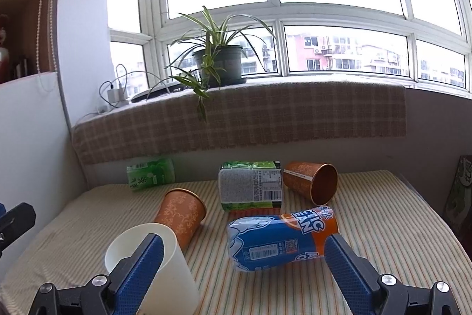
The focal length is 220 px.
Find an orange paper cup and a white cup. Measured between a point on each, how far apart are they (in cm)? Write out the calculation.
Orange paper cup: pixel (320, 183), depth ≈ 37.5 cm
White cup: pixel (171, 300), depth ≈ 16.5 cm
Gap across the image ≈ 23.0 cm
Depth gap = 37.5 - 16.5 = 21.0 cm
Distance = √(gap across the image² + depth gap²) = √(23.0² + 21.0²) = 31.1 cm
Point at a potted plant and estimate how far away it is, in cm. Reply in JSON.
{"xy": [209, 57], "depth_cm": 40.8}
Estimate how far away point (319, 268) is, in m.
0.236
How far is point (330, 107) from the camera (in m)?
0.428
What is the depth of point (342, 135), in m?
0.453
